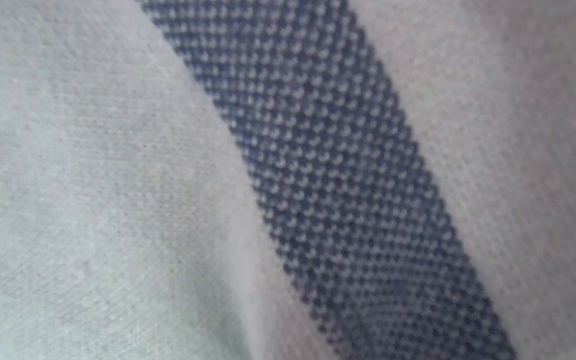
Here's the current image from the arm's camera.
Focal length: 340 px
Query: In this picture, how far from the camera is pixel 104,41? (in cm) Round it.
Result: 7 centimetres.
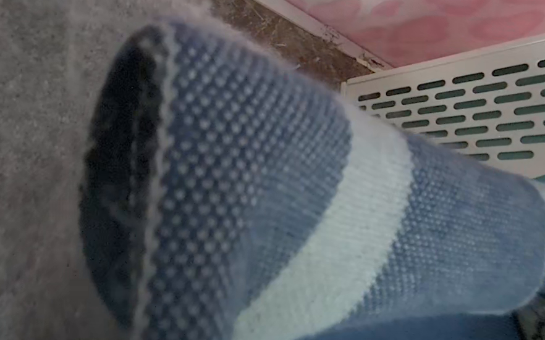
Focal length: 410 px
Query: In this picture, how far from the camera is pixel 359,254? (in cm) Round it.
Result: 11 centimetres.
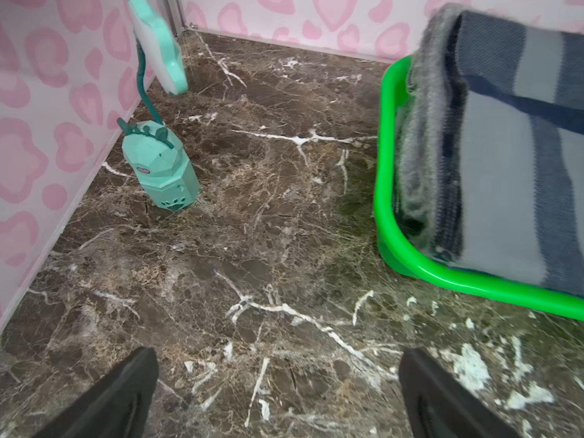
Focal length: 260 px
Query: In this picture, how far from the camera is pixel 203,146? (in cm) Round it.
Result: 36 centimetres.
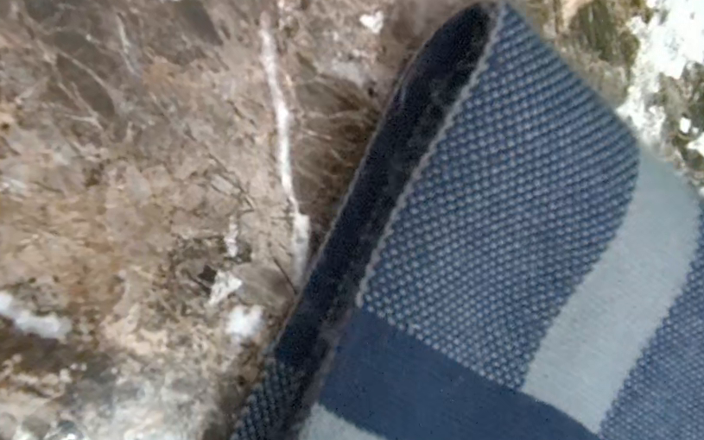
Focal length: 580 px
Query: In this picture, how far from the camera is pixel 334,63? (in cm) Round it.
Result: 14 centimetres.
